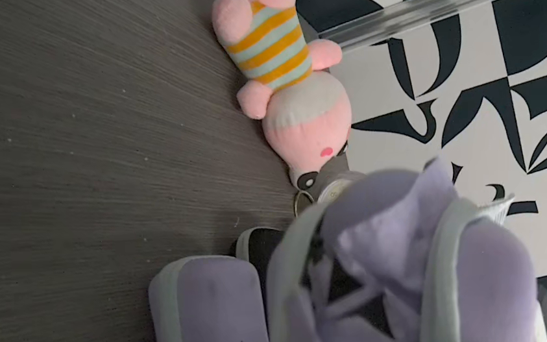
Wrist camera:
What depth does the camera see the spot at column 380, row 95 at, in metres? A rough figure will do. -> Around 0.81 m.
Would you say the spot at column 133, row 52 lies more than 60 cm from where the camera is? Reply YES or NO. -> NO.
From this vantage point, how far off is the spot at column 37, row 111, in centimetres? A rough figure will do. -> Around 31 cm.
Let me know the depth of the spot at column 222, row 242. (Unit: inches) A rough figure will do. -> Around 16 in.
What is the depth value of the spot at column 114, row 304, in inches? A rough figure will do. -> Around 12 in.
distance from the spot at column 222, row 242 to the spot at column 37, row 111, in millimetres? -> Around 160 mm.
